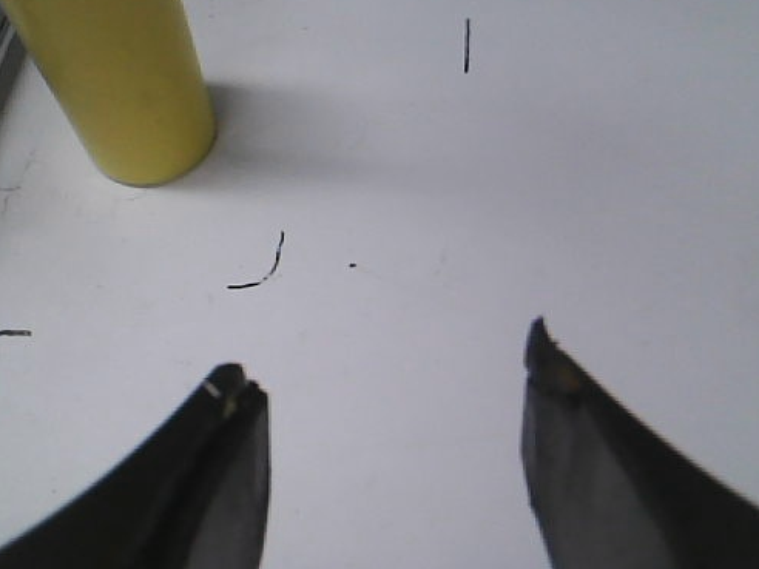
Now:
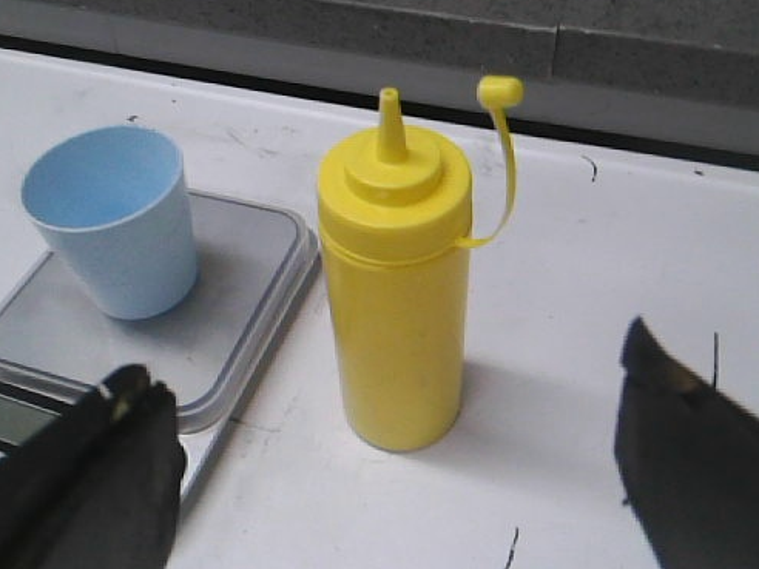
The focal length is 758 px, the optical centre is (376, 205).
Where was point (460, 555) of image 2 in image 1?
[228, 266]
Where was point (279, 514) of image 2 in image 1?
[32, 267]
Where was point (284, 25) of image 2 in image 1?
out of view
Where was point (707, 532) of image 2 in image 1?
on the gripper
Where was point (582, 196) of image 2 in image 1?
out of view
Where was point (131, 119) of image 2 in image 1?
out of view
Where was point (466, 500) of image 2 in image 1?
[230, 216]
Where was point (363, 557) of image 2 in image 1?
[128, 289]
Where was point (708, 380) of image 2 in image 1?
[461, 63]
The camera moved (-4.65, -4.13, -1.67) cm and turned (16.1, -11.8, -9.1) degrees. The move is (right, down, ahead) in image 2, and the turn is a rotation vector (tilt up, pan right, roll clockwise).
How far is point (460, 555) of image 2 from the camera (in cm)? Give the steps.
Match in image 1: (228, 266)
Lens distortion: small
Corrected for the turn = (228, 266) rotated by (-16.1, 11.8, 9.1) degrees = (357, 474)
Parallax in x = 357 − 460 = -103 px
Pixels from centre = 357 − 376 = -19 px
Depth = (focal length × move right − pixels from centre × move ahead) / parallax = (758 × (-4.65) − (-19) × (-1.67)) / (-103) = (-3524.7 − 31.73) / (-103) = -3556.43 / (-103) = 34.5 cm
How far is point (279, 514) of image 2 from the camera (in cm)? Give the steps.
Match in image 1: (32, 267)
Lens distortion: small
Corrected for the turn = (32, 267) rotated by (-16.1, 11.8, 9.1) degrees = (172, 436)
Parallax in x = 172 − 279 = -107 px
Pixels from centre = 172 − 376 = -204 px
Depth = (focal length × move right − pixels from centre × move ahead) / parallax = (758 × (-4.65) − (-204) × (-1.67)) / (-107) = (-3524.7 − 340.68) / (-107) = -3865.38 / (-107) = 36.1 cm
